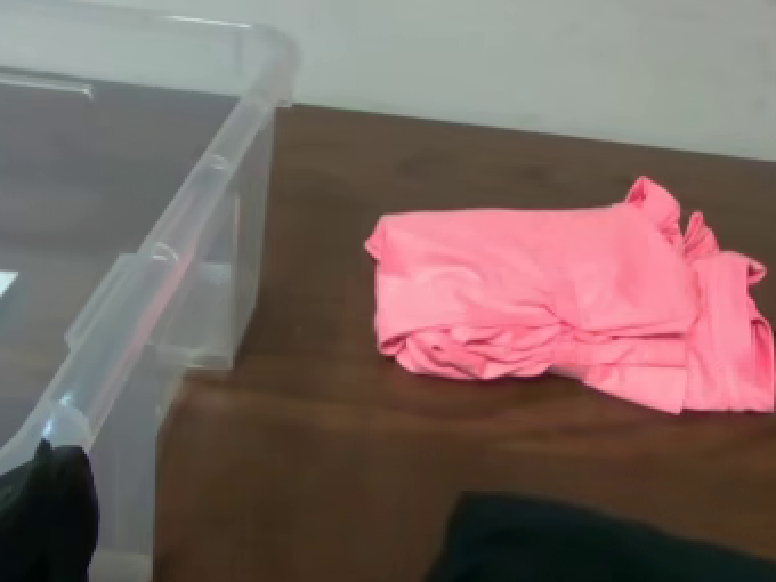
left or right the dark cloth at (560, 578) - Right.
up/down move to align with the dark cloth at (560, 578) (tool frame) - 0.135 m down.
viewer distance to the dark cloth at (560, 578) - 0.248 m.
